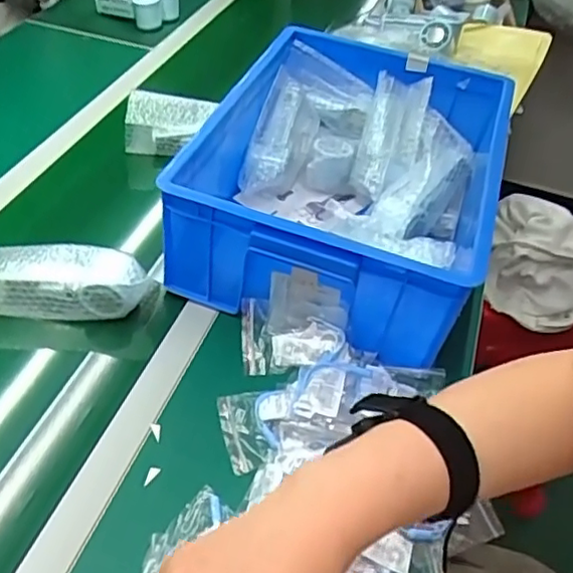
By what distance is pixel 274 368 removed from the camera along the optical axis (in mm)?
706

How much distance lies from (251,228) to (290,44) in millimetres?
425

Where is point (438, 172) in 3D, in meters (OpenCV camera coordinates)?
(0.199, -0.150, 0.846)

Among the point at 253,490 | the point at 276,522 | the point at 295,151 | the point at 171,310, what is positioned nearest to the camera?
the point at 276,522

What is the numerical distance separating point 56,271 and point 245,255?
8.73 inches

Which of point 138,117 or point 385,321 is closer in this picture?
point 385,321

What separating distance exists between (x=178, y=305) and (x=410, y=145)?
1.323 ft

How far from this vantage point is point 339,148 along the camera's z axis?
2.985 feet

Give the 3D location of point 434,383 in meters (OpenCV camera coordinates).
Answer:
(0.162, 0.106, 0.712)

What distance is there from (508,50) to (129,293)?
2.990 feet

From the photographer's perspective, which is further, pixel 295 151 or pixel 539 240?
pixel 539 240

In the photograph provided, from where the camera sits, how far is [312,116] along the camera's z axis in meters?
0.951

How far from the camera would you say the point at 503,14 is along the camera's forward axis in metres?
1.274

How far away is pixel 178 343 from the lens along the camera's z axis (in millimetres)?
745

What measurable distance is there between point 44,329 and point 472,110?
2.162 feet

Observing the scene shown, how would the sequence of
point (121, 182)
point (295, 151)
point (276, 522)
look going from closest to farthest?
point (276, 522) → point (295, 151) → point (121, 182)

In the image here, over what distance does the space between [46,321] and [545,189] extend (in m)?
1.881

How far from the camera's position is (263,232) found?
25.18 inches

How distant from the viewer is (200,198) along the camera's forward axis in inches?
25.34

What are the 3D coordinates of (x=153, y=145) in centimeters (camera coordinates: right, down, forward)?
(-20.8, -22.1, 96.6)

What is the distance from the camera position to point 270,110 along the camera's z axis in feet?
3.006

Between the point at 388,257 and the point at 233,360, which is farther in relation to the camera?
the point at 233,360

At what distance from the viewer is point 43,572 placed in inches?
21.42
